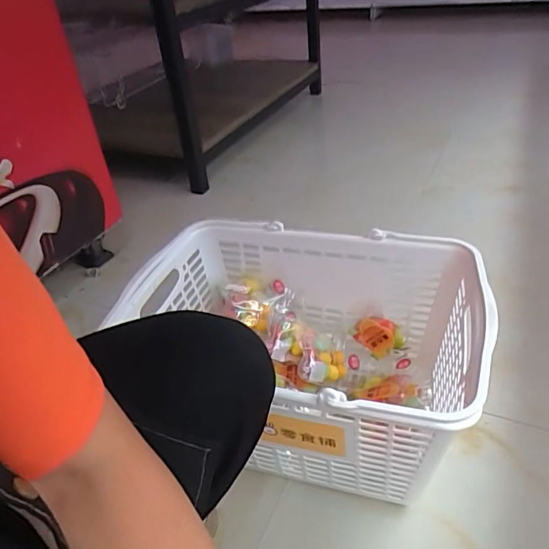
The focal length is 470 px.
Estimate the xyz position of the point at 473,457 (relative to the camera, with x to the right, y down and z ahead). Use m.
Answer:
(0.263, 0.242, 0.626)

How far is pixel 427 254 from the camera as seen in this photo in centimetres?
64.8

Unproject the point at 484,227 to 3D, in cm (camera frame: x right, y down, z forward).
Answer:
(46.7, -10.5, 105.1)

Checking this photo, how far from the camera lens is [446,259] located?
2.092ft

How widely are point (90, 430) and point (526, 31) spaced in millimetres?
2869

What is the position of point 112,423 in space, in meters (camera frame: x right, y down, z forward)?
(-0.101, 0.093, 0.294)

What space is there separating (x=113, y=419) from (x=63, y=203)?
725mm

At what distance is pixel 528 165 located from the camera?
1265mm

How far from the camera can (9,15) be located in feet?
2.597

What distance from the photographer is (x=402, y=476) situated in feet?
1.730

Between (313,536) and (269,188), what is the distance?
0.940 meters

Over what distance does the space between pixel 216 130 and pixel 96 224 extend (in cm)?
59.3

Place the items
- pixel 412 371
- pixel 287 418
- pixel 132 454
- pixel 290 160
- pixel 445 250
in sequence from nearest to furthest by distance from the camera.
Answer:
1. pixel 132 454
2. pixel 287 418
3. pixel 445 250
4. pixel 412 371
5. pixel 290 160

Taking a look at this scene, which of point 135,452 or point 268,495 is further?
point 268,495

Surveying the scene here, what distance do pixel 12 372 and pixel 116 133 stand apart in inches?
63.31

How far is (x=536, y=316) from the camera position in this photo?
0.823 m

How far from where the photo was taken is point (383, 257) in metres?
0.678

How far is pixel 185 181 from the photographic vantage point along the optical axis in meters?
1.356

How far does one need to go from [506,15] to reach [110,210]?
234.9 centimetres

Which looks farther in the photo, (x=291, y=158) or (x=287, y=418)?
(x=291, y=158)

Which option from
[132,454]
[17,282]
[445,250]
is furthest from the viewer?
[445,250]

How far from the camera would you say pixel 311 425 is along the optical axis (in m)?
0.507

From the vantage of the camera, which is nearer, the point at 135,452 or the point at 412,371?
the point at 135,452
